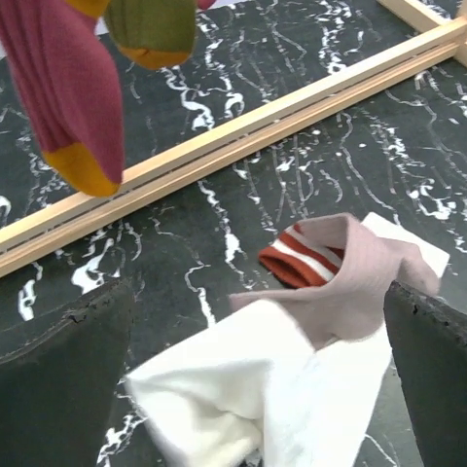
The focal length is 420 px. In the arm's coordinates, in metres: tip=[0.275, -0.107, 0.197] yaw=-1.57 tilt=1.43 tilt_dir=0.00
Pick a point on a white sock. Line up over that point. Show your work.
White sock: pixel (249, 399)
Where the gripper would land: (267, 377)
Offset right in the picture ≈ -0.012 m
Offset up in the picture ≈ -0.011 m
Picture right, in the arm's axes = (cos(yaw), sin(yaw)) = (cos(-1.57), sin(-1.57)) = (0.001, -1.000)
Picture up, in the arm's axes = (-sin(yaw), cos(yaw)) = (1.000, 0.001)
Move = offset right × picture right + offset up × picture up = -0.012 × (0.001, -1.000) + (-0.011) × (1.000, 0.001) = (-0.011, 0.012) m
Target = tip + move = (0.275, -0.107) + (-0.011, 0.012) = (0.264, -0.095) m
Distance to move = √((-0.011)² + 0.012²) = 0.016 m
Lined up before the move (within 0.02 m)? 0.016 < 0.02, so yes
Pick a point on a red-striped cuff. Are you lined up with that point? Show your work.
Red-striped cuff: pixel (293, 263)
Where the gripper would land: (267, 377)
Offset right in the picture ≈ 0.021 m
Offset up in the picture ≈ 0.095 m
Picture right, in the arm's axes = (cos(yaw), sin(yaw)) = (cos(-1.57), sin(-1.57)) = (0.001, -1.000)
Picture up, in the arm's axes = (-sin(yaw), cos(yaw)) = (1.000, 0.001)
Move = offset right × picture right + offset up × picture up = 0.021 × (0.001, -1.000) + 0.095 × (1.000, 0.001) = (0.095, -0.021) m
Target = tip + move = (0.275, -0.107) + (0.095, -0.021) = (0.370, -0.128) m
Distance to move = √(0.095² + (-0.021)²) = 0.097 m
Lined up (within 0.02 m)? 0.097 ≥ 0.02, so no
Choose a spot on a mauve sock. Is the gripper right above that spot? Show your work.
Mauve sock: pixel (350, 282)
Where the gripper would land: (267, 377)
Offset right in the picture ≈ 0.053 m
Offset up in the picture ≈ 0.049 m
Picture right, in the arm's axes = (cos(yaw), sin(yaw)) = (cos(-1.57), sin(-1.57)) = (0.001, -1.000)
Picture up, in the arm's axes = (-sin(yaw), cos(yaw)) = (1.000, 0.001)
Move = offset right × picture right + offset up × picture up = 0.053 × (0.001, -1.000) + 0.049 × (1.000, 0.001) = (0.049, -0.053) m
Target = tip + move = (0.275, -0.107) + (0.049, -0.053) = (0.324, -0.160) m
Distance to move = √(0.049² + (-0.053)²) = 0.072 m
Lined up (within 0.02 m)? 0.072 ≥ 0.02, so no
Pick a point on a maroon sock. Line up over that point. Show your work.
Maroon sock: pixel (69, 89)
Where the gripper would land: (267, 377)
Offset right in the picture ≈ -0.111 m
Offset up in the picture ≈ 0.137 m
Picture right, in the arm's axes = (cos(yaw), sin(yaw)) = (cos(-1.57), sin(-1.57)) = (0.001, -1.000)
Picture up, in the arm's axes = (-sin(yaw), cos(yaw)) = (1.000, 0.001)
Move = offset right × picture right + offset up × picture up = -0.111 × (0.001, -1.000) + 0.137 × (1.000, 0.001) = (0.137, 0.111) m
Target = tip + move = (0.275, -0.107) + (0.137, 0.111) = (0.412, 0.004) m
Distance to move = √(0.137² + 0.111²) = 0.176 m
Lined up before the move (within 0.02 m)? 0.176 ≥ 0.02, so no
